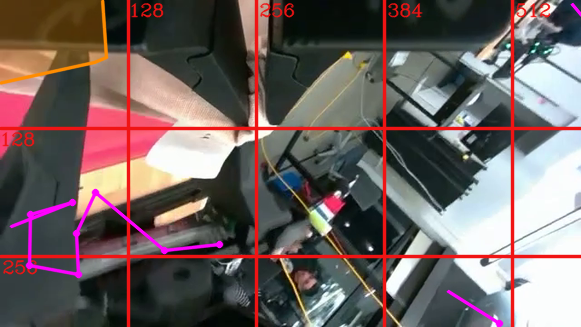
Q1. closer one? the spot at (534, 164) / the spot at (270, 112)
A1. The spot at (270, 112)

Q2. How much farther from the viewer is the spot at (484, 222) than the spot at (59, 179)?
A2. 4.07 m

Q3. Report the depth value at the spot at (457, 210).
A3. 4.41 m

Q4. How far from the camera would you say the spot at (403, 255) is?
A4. 4.25 m

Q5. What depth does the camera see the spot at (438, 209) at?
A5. 4.52 m

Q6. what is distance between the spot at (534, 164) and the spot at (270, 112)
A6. 4.88 m

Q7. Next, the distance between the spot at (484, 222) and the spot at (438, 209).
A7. 0.61 m

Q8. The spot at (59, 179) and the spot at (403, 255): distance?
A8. 4.72 m

